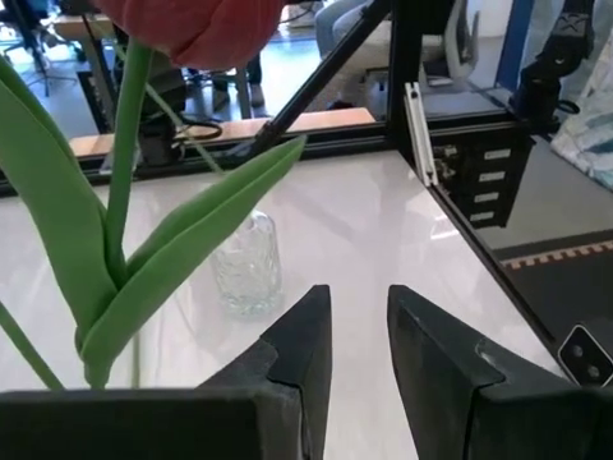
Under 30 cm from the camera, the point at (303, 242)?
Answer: No.
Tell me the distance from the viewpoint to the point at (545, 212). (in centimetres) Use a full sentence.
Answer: In this image, the depth of the point at (545, 212) is roughly 197.4 cm.
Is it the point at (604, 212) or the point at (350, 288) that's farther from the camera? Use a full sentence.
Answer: From the camera's viewpoint, the farther of the point at (604, 212) and the point at (350, 288) is the point at (604, 212).
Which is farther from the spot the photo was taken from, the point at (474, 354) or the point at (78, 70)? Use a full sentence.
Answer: Comparing the point at (474, 354) with the point at (78, 70), the object at greater depth is the point at (78, 70).
